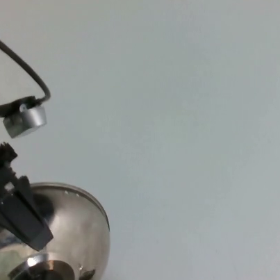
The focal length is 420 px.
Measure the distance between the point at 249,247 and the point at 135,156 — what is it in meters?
0.245

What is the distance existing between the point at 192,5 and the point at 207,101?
0.152 meters

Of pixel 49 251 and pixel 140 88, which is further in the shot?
pixel 140 88

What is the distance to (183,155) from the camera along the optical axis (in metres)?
0.695

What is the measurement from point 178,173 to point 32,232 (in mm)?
319

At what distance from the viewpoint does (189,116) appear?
0.693 meters

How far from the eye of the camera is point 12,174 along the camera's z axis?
16.29 inches

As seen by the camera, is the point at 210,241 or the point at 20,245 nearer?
the point at 20,245

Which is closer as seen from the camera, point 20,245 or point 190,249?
point 20,245

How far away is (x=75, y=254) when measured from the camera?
48.7 centimetres

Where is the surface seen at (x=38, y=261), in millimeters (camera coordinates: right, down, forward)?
(-110, 132, 461)

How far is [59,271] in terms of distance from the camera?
1.559ft

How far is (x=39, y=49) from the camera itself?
2.483 feet

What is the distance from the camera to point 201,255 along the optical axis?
26.22 inches

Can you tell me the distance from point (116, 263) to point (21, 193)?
385 millimetres

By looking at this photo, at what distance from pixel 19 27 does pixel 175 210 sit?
416mm

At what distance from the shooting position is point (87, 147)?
2.493 feet

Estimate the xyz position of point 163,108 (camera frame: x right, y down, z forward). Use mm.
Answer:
(40, -53, 711)

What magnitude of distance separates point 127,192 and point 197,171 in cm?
13.8

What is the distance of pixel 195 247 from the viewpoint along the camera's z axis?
673 mm

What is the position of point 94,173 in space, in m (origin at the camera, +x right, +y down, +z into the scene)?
(-0.082, 0.061, 0.763)
